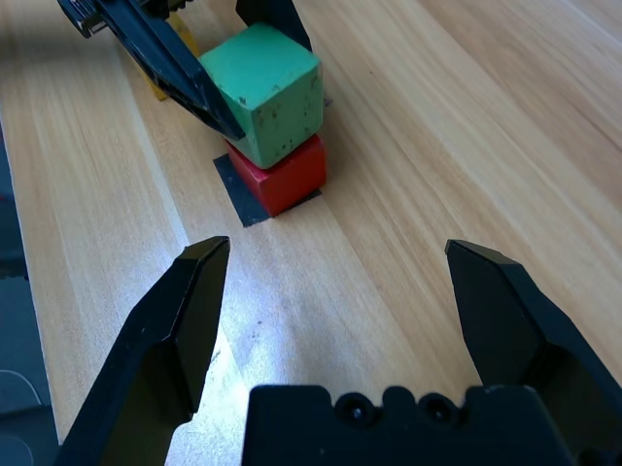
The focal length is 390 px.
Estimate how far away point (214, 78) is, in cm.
16.4
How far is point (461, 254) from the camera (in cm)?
11.7
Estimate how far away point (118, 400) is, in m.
0.068
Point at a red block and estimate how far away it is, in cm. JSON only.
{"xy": [282, 184], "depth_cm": 20.2}
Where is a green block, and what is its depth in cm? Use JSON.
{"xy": [266, 75], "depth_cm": 16.2}
